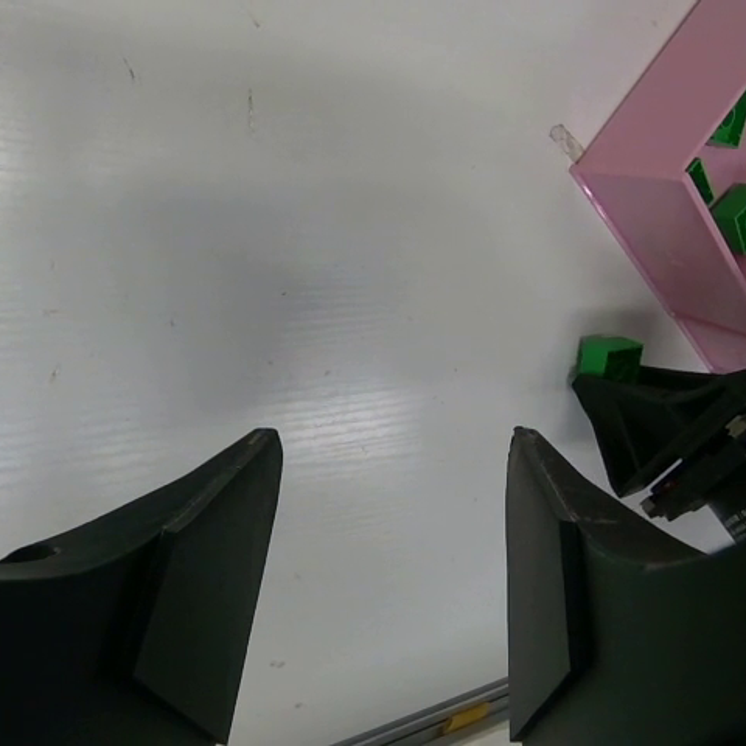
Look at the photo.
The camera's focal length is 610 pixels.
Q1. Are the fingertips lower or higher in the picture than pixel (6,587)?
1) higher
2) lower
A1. 1) higher

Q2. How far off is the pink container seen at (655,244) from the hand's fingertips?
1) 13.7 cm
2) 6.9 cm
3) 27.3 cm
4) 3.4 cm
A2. 3) 27.3 cm

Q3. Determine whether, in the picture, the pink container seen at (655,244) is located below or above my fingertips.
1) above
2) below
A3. 1) above

